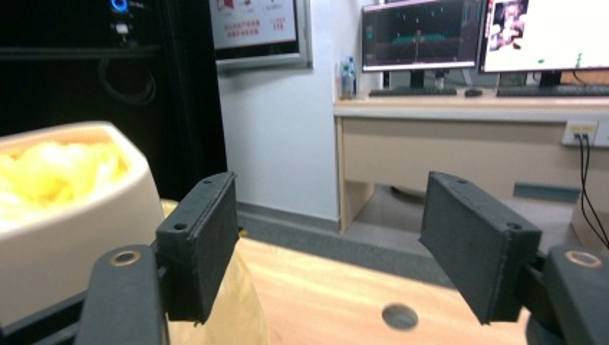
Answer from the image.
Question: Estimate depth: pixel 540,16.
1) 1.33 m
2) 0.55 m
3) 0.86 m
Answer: 1

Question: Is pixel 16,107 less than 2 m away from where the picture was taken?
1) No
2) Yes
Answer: 2

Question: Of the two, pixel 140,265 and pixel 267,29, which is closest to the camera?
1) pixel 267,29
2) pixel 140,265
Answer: 2

